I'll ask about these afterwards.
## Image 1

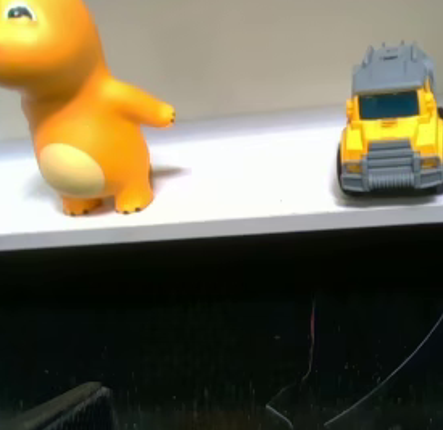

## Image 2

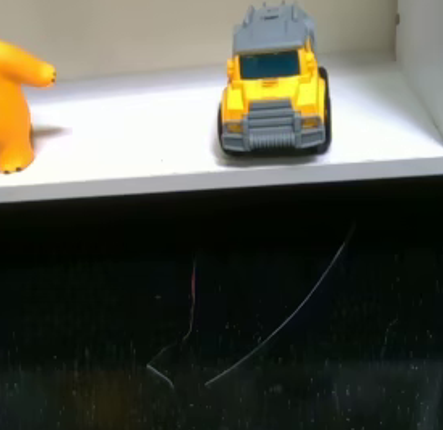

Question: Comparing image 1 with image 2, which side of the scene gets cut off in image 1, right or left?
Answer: Right.

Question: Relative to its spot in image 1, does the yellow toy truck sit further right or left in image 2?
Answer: Left.

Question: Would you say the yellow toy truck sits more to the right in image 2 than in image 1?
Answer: No.

